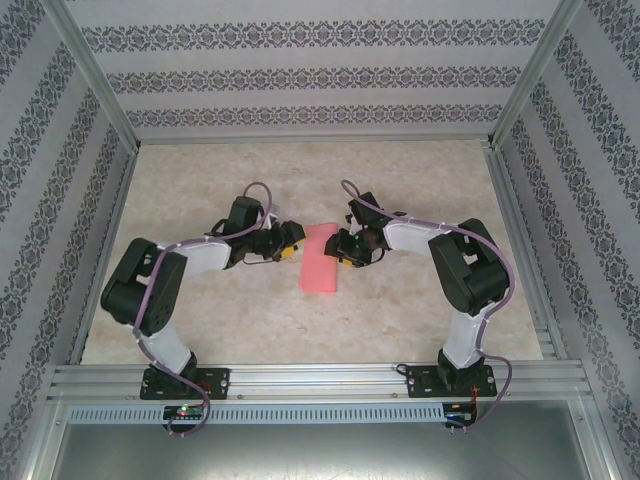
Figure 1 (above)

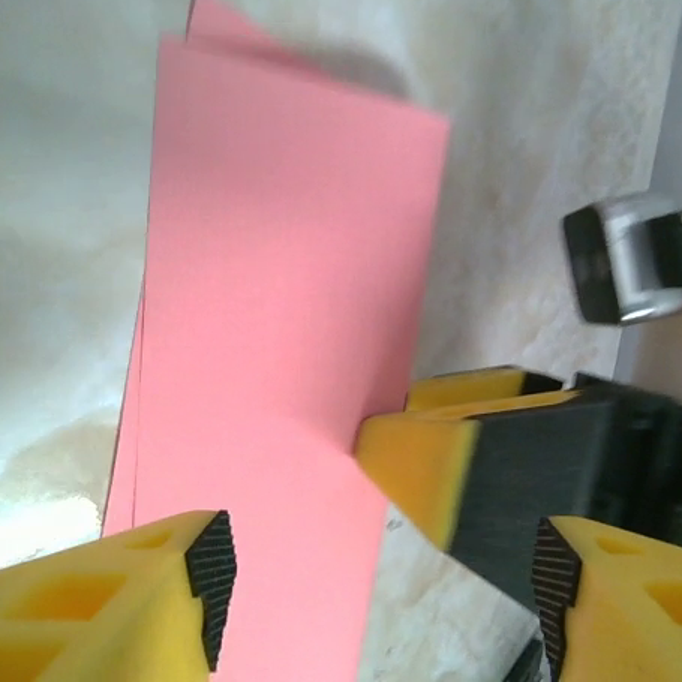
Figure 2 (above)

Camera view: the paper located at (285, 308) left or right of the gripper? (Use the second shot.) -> left
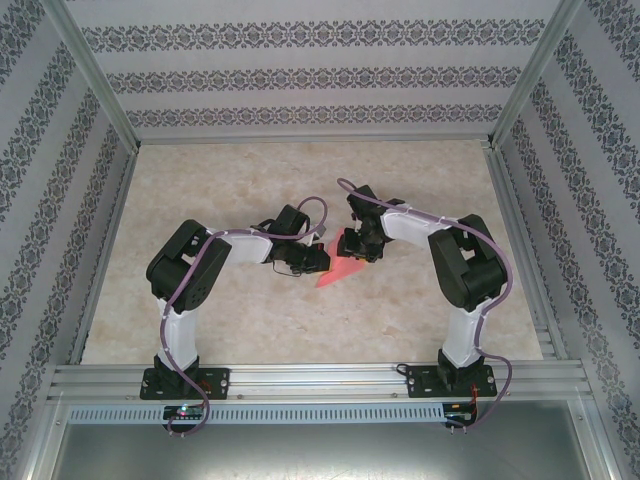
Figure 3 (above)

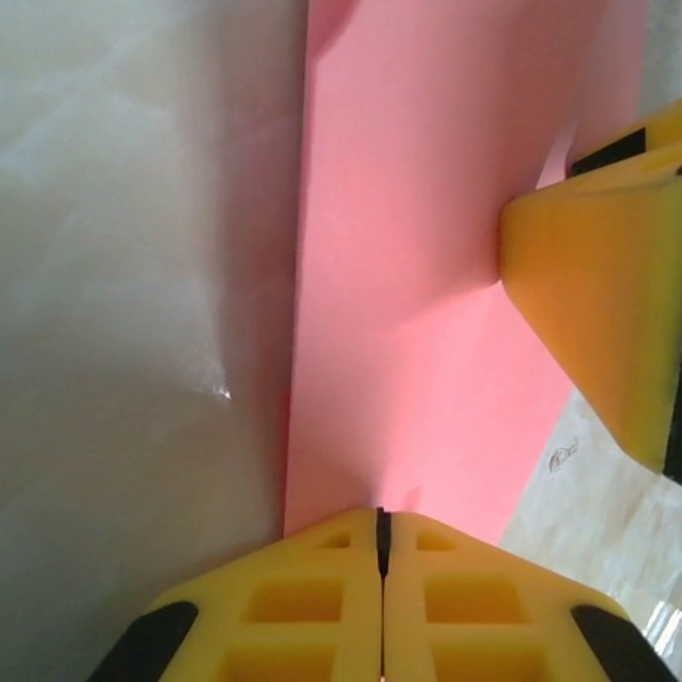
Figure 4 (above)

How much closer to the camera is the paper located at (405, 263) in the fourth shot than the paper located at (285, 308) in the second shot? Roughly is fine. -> 76 mm
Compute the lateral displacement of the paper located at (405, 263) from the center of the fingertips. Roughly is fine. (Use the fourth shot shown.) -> 3 mm right
